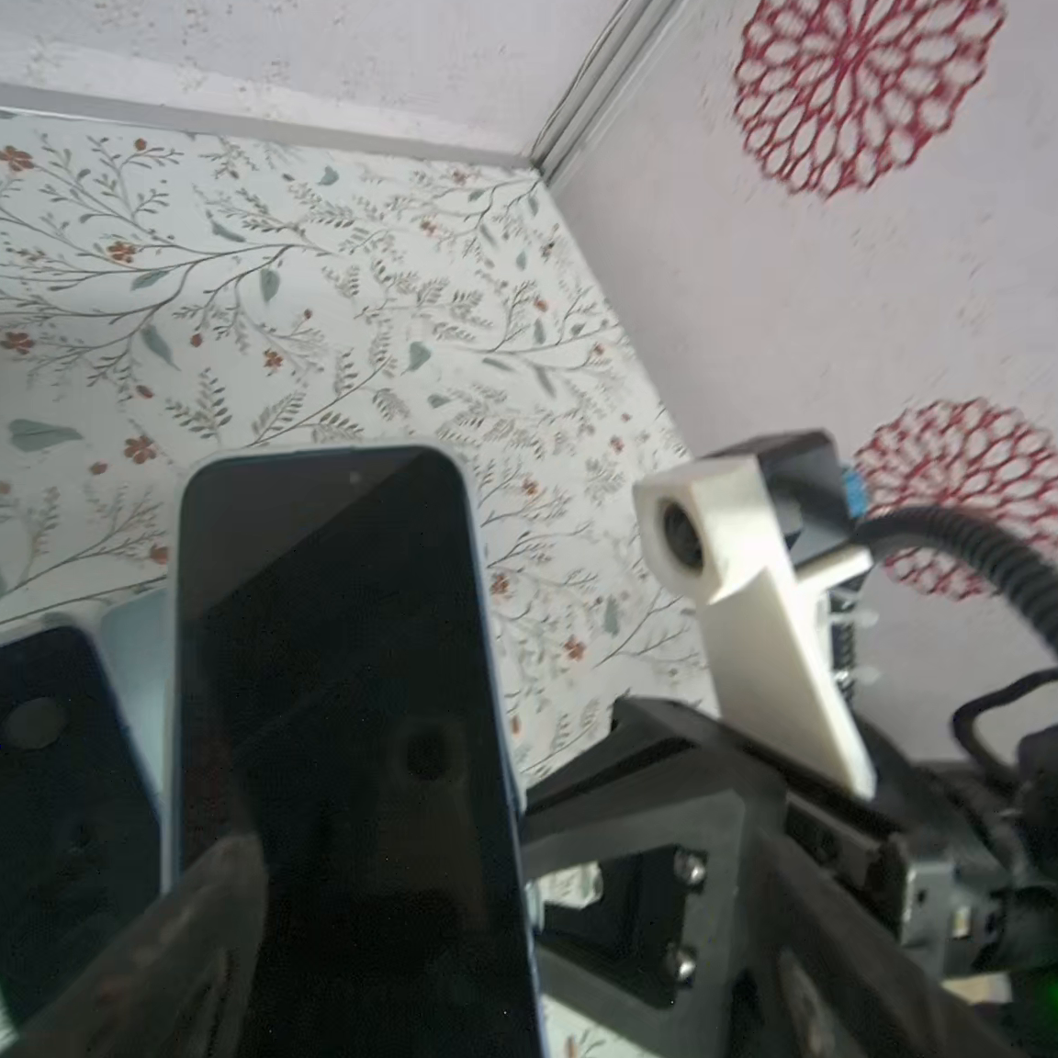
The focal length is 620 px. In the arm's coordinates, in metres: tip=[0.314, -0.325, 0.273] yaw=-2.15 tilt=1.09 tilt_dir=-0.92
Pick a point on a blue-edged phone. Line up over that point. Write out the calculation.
Blue-edged phone: at (338, 728)
Going straight down, the gripper lands at: (391, 877)
Error right in the picture ≈ -0.014 m
Error up in the picture ≈ 0.027 m
Picture right, in the arm's axes = (cos(yaw), sin(yaw)) = (cos(-2.15), sin(-2.15)) = (-0.547, -0.837)
Picture up, in the arm's axes = (-sin(yaw), cos(yaw)) = (0.837, -0.547)
Move = error right × picture right + error up × picture up = -0.014 × (-0.547, -0.837) + 0.027 × (0.837, -0.547) = (0.030, -0.003) m
Goal = tip + move = (0.314, -0.325) + (0.030, -0.003) = (0.344, -0.328) m
Distance to move = √(0.030² + (-0.003)²) = 0.030 m
Lined up before moving (within 0.02 m)? 0.030 ≥ 0.02, so no
